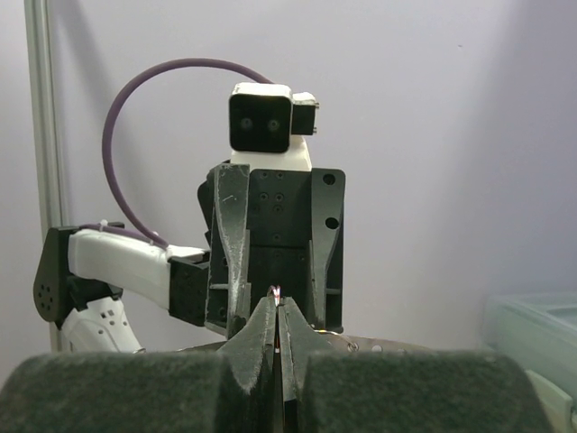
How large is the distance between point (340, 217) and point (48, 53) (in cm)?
70.1

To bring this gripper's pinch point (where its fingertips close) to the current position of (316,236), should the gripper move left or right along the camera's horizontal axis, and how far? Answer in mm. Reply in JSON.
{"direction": "right", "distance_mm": 20}

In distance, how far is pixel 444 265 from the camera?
0.76 metres

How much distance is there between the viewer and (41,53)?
26.55 inches

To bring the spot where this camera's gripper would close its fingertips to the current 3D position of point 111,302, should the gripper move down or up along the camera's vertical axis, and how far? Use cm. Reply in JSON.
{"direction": "down", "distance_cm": 8.2}

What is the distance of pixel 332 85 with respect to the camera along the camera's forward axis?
727 mm

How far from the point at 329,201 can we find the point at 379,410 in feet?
0.68

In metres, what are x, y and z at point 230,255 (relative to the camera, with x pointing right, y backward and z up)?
(-0.030, -0.202, -0.020)

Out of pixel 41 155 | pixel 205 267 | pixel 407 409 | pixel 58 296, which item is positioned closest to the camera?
pixel 407 409

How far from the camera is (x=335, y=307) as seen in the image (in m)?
0.23

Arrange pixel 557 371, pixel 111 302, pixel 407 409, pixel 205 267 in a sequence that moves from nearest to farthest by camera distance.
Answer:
pixel 407 409, pixel 205 267, pixel 111 302, pixel 557 371

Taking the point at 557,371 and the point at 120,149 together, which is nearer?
the point at 557,371

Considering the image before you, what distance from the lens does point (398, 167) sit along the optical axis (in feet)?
2.44

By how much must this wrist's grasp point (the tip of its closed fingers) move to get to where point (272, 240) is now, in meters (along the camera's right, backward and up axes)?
(-0.006, -0.102, 0.013)

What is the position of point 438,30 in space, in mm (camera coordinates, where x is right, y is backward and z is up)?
(279, -731, 346)

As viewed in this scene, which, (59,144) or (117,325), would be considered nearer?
(117,325)

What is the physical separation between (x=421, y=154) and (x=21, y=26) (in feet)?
2.84

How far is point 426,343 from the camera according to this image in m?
0.76

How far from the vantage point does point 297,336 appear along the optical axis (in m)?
0.10

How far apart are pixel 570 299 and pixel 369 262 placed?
365 mm

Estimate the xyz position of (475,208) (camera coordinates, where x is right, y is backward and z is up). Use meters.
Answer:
(0.359, -0.755, 0.015)

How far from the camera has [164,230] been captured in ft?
2.39

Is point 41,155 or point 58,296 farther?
point 41,155

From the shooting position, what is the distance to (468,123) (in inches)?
29.31

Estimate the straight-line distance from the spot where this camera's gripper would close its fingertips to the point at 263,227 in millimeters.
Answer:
106

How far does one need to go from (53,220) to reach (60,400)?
30.45 inches

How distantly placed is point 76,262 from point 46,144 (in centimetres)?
33.6
